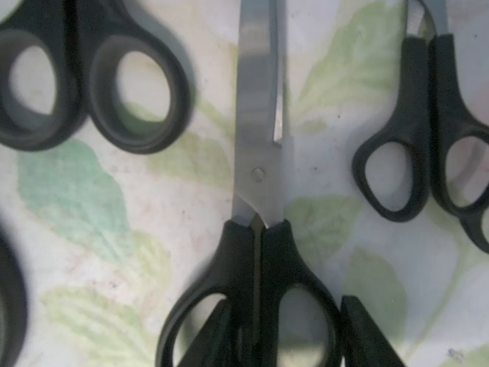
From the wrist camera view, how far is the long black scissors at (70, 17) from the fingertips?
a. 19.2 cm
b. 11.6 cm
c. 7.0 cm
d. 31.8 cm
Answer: b.
